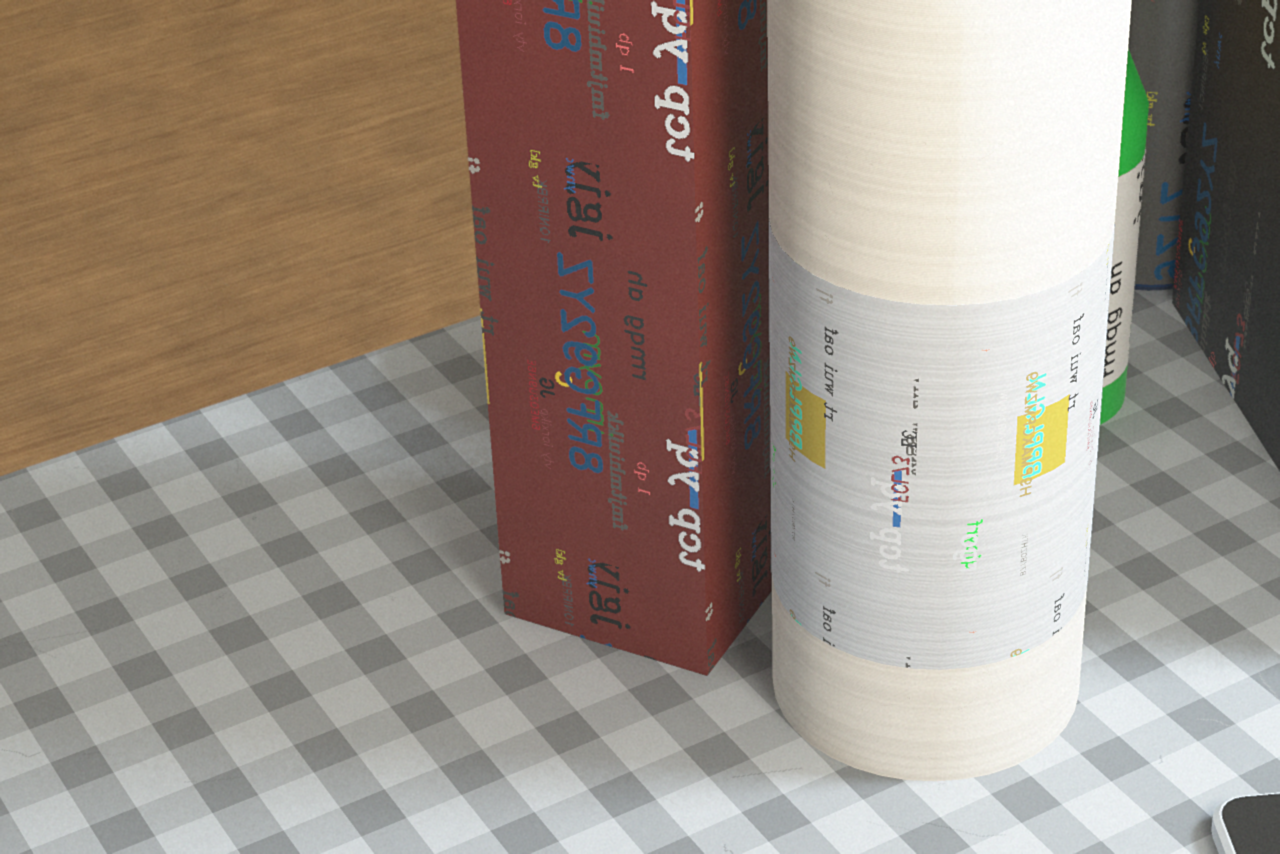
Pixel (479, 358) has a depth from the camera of 37 inches.
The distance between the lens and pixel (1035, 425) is 27 inches.
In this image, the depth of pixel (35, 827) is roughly 29 inches.
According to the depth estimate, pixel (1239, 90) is 34 inches from the camera.
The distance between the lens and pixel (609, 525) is 30 inches.
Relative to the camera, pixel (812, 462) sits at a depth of 28 inches.
